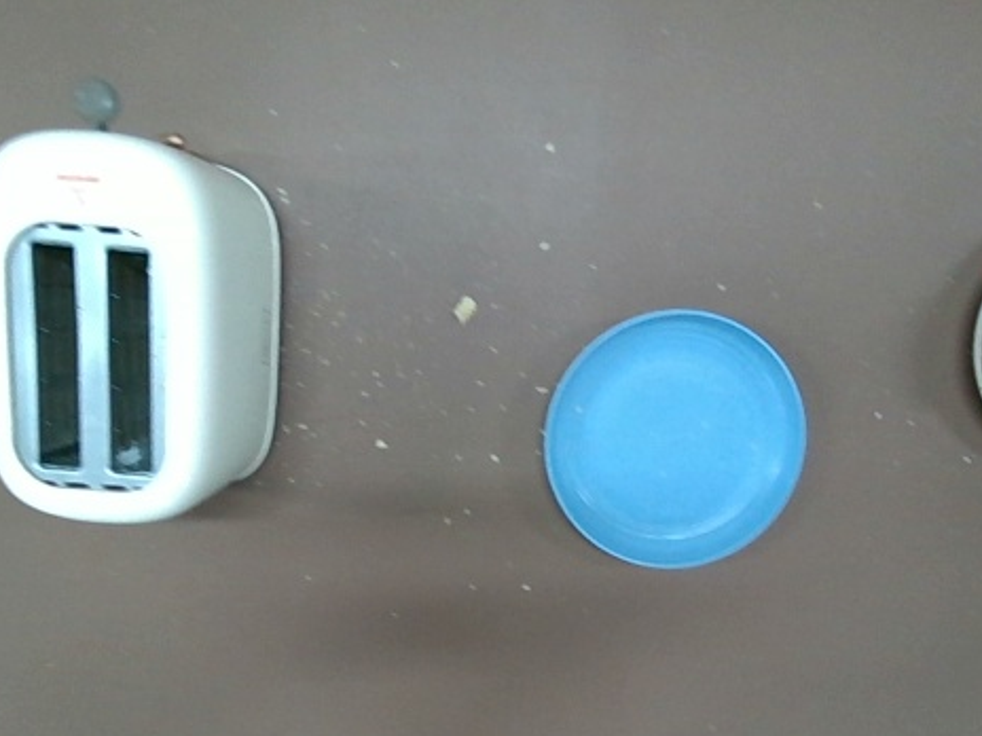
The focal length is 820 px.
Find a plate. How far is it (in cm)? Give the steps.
Pixel: (674, 428)
Opposite edges: (547, 438), (805, 438)
Size in pixels = 805 - 547 = 258 px
Physical size ≈ 19.7 cm
Depth = focal length · physical size / size in pixels = 820 · 19.7 / 258 = 62.6 cm
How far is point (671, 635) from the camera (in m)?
0.68
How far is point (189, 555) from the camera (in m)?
0.65
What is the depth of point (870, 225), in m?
0.61
